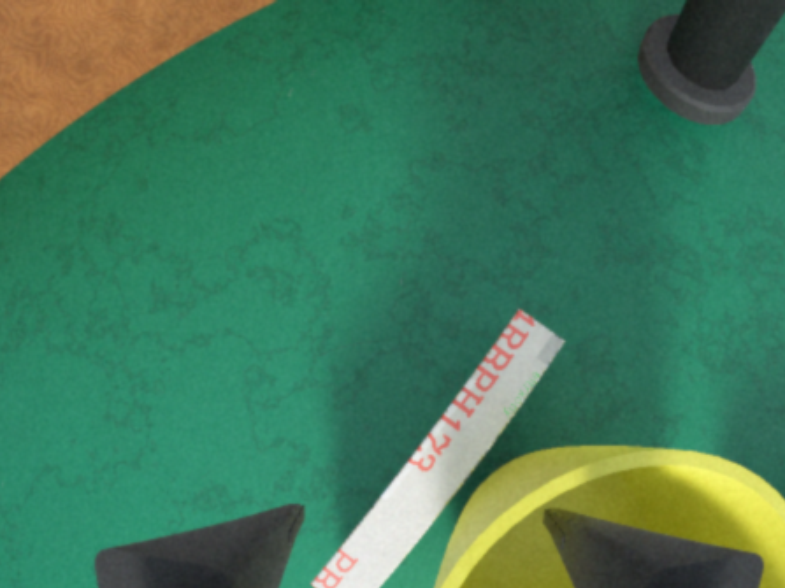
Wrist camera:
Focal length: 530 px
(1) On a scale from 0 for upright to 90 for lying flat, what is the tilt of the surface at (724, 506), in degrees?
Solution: approximately 2 deg
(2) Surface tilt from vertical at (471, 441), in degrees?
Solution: approximately 90 deg
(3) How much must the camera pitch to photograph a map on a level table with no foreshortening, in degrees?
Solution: approximately 16 deg
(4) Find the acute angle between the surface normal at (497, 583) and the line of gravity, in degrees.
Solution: approximately 0 deg
